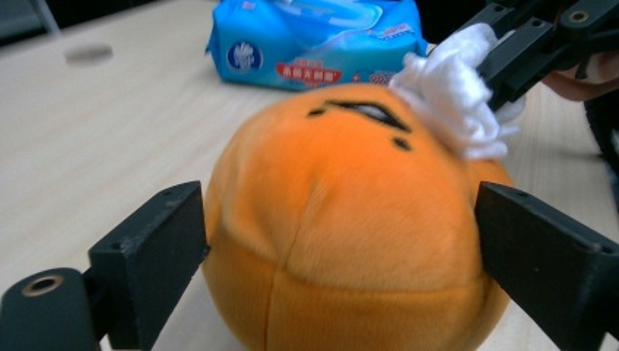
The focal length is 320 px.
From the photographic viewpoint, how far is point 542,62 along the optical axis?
10.7 centimetres

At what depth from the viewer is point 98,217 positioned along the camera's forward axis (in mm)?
196

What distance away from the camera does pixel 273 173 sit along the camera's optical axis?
0.263 feet

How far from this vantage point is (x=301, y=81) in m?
0.296

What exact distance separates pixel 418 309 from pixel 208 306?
12.1cm

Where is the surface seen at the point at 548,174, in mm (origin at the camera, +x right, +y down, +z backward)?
(180, -1, -237)

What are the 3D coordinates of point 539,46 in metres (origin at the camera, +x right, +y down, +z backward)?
(0.078, -0.044, -0.106)

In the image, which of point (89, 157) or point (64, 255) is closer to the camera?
point (64, 255)

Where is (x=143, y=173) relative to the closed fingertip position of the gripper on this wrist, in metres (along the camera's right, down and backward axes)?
(-0.128, -0.009, -0.112)

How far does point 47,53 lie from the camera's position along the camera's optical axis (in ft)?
1.190

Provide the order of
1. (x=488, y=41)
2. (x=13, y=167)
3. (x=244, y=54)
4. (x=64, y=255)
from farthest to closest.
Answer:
(x=244, y=54) → (x=13, y=167) → (x=64, y=255) → (x=488, y=41)

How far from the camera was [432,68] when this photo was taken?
0.333 feet

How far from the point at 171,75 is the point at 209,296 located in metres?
0.256

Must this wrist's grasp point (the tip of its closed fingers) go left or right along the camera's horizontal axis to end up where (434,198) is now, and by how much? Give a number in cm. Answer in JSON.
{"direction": "right", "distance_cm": 2.2}

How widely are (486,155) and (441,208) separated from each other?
3.6 cm

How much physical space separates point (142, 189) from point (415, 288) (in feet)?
0.652

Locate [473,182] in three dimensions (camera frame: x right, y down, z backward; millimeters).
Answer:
(52, 2, -101)

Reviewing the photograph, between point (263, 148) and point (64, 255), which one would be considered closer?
point (263, 148)

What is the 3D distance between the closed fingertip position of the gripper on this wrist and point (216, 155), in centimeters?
15.3

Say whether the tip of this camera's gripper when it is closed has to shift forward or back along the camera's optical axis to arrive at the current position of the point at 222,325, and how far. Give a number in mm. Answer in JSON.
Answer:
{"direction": "forward", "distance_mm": 38}

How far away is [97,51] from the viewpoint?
371 millimetres

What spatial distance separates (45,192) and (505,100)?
0.268 metres

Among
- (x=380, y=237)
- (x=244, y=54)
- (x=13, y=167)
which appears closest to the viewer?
(x=380, y=237)

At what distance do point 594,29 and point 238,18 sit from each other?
0.254m

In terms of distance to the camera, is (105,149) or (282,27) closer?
(105,149)

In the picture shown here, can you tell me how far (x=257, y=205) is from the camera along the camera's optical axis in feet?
0.260

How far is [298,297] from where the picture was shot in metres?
0.073
